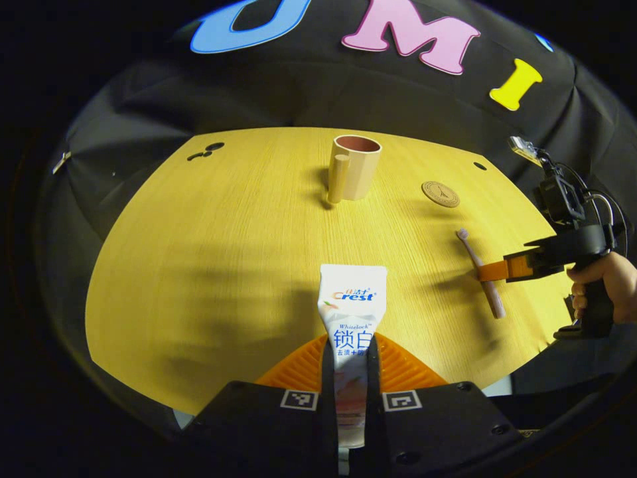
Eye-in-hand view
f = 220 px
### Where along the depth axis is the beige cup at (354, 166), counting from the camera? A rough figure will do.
About 28 centimetres

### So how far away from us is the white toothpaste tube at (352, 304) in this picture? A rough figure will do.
About 13 centimetres

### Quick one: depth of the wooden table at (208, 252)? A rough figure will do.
About 26 centimetres

